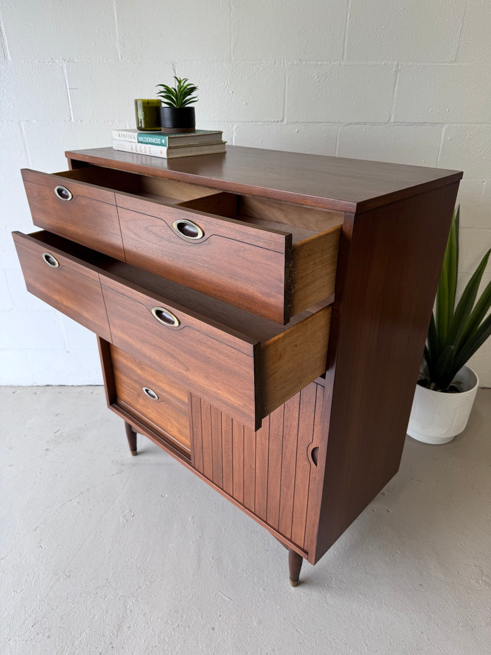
I'd like the distance from the camera to the white planter. Roughly is fine. Tell me briefly. -> 201 centimetres.
Of pixel (144, 454) and the book with green spine at (167, 137), which is a longer way from the camera? Answer in a sentence. -> The farther one is pixel (144, 454).
Check which of the book with white spine at (169, 150) and pixel (1, 395) is farther from the camera. Tell me briefly. -> Pixel (1, 395), by depth.
How much distance separates the camera from pixel (383, 514)? Roughly is fine. Answer in a sentence. -> I'd estimate 181 centimetres.
Give me the depth of pixel (75, 539). Roughly is fine. Tell me briefly. -> 175 centimetres or so.
Length of the straight line joining the book with green spine at (167, 137) and the white planter at (442, 410)? Roughly is fine. Tell me briefly. -> Straight line: 118 centimetres.
